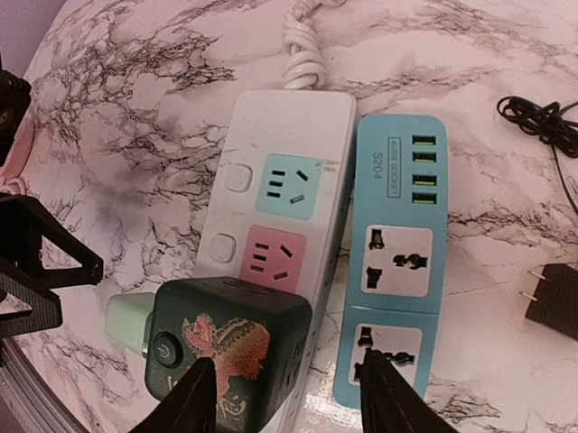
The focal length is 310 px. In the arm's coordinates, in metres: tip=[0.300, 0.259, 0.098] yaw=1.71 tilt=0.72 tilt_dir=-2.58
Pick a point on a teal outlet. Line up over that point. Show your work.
Teal outlet: at (290, 180)
Where the gripper would land: (335, 326)
Offset right in the image ≈ -0.016 m
Offset up in the image ≈ 0.084 m
Image right, in the arm's axes = (cos(yaw), sin(yaw)) = (cos(1.71), sin(1.71)) = (-0.139, 0.990)
Image up, in the arm's axes = (-sin(yaw), cos(yaw)) = (-0.990, -0.139)
Move = offset right × image right + offset up × image up = -0.016 × (-0.139, 0.990) + 0.084 × (-0.990, -0.139) = (-0.081, -0.028) m
Target = tip + move = (0.300, 0.259) + (-0.081, -0.028) = (0.219, 0.231) m
Distance to move = √((-0.081)² + (-0.028)²) = 0.086 m
Lined up to begin with (within 0.02 m)? 0.086 ≥ 0.02, so no
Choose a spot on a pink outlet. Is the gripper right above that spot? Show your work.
Pink outlet: at (274, 252)
Where the gripper would land: (335, 326)
Offset right in the image ≈ -0.027 m
Offset up in the image ≈ 0.045 m
Image right, in the arm's axes = (cos(yaw), sin(yaw)) = (cos(1.71), sin(1.71)) = (-0.139, 0.990)
Image up, in the arm's axes = (-sin(yaw), cos(yaw)) = (-0.990, -0.139)
Move = offset right × image right + offset up × image up = -0.027 × (-0.139, 0.990) + 0.045 × (-0.990, -0.139) = (-0.041, -0.033) m
Target = tip + move = (0.300, 0.259) + (-0.041, -0.033) = (0.259, 0.226) m
Distance to move = √((-0.041)² + (-0.033)²) = 0.053 m
Lined up (within 0.02 m)? 0.053 ≥ 0.02, so no
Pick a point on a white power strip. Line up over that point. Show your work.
White power strip: at (277, 207)
Where the gripper would land: (335, 326)
Offset right in the image ≈ -0.024 m
Offset up in the image ≈ 0.070 m
Image right, in the arm's axes = (cos(yaw), sin(yaw)) = (cos(1.71), sin(1.71)) = (-0.139, 0.990)
Image up, in the arm's axes = (-sin(yaw), cos(yaw)) = (-0.990, -0.139)
Move = offset right × image right + offset up × image up = -0.024 × (-0.139, 0.990) + 0.070 × (-0.990, -0.139) = (-0.066, -0.033) m
Target = tip + move = (0.300, 0.259) + (-0.066, -0.033) = (0.234, 0.226) m
Distance to move = √((-0.066)² + (-0.033)²) = 0.074 m
Lined up to begin with (within 0.02 m)? 0.074 ≥ 0.02, so no
